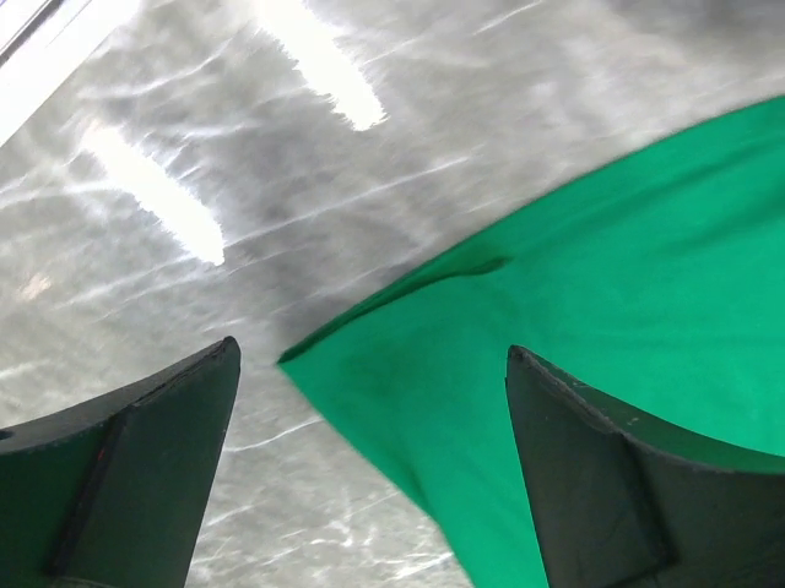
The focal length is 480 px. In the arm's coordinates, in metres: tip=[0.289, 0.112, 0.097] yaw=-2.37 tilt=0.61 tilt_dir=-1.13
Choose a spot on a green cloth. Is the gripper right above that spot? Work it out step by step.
Green cloth: at (639, 276)
Spot straight below the gripper: (340, 279)
Error right in the picture ≈ 0.162 m
Error up in the picture ≈ -0.004 m
Picture right, in the arm's axes = (cos(yaw), sin(yaw)) = (cos(-2.37), sin(-2.37)) = (-0.717, -0.697)
Picture up, in the arm's axes = (-sin(yaw), cos(yaw)) = (0.697, -0.717)
Move = error right × picture right + error up × picture up = 0.162 × (-0.717, -0.697) + (-0.004) × (0.697, -0.717) = (-0.119, -0.110) m
Goal = tip + move = (0.289, 0.112) + (-0.119, -0.110) = (0.170, 0.002) m
Length of the move = √((-0.119)² + (-0.110)²) = 0.162 m
Lined up (within 0.02 m)? 0.162 ≥ 0.02, so no
